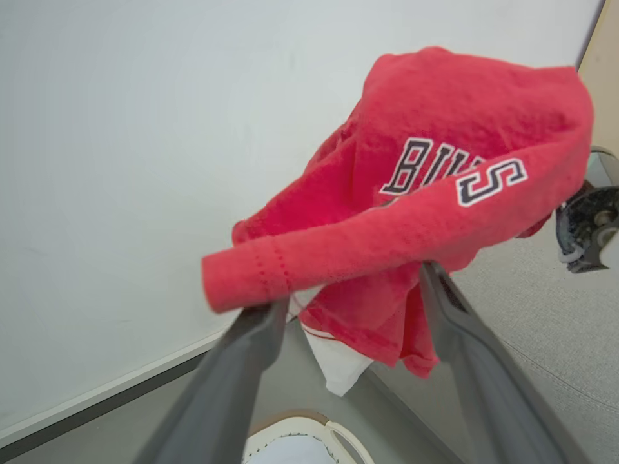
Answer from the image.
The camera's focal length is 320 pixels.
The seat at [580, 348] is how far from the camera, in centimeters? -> 35.9 centimeters, roughly.
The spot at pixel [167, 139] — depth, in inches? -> Its depth is about 19.1 inches.
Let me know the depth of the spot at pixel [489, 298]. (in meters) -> Its depth is about 0.442 meters.
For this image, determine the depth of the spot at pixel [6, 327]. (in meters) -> Depth: 0.458 meters.
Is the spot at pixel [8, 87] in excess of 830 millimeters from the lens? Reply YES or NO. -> NO
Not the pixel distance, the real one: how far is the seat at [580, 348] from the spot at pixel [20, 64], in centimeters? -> Approximately 75.1 centimeters.
